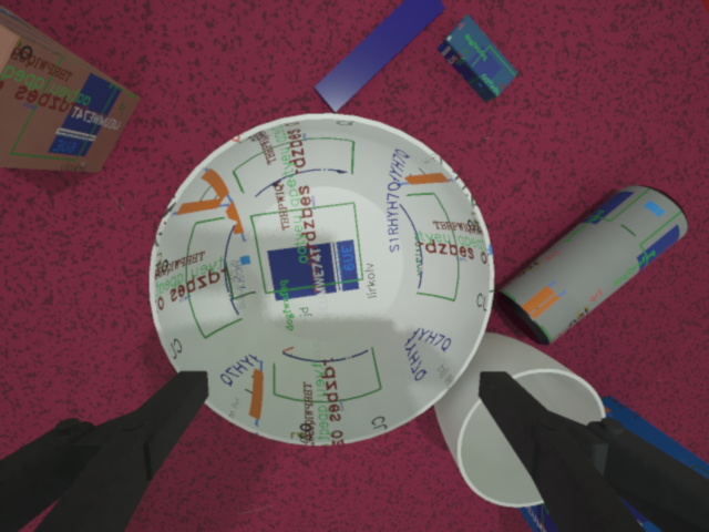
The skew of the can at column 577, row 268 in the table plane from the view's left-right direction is 40°.
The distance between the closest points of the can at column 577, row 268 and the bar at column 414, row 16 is 18 centimeters.
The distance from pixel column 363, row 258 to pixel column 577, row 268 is 15 centimeters.
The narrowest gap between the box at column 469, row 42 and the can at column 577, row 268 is 12 centimeters.
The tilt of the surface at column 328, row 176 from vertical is 46°.
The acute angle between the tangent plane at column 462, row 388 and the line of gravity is 2°.
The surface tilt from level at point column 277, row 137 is 78°.
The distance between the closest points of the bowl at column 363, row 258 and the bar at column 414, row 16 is 4 centimeters.
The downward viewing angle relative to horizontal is 76°.
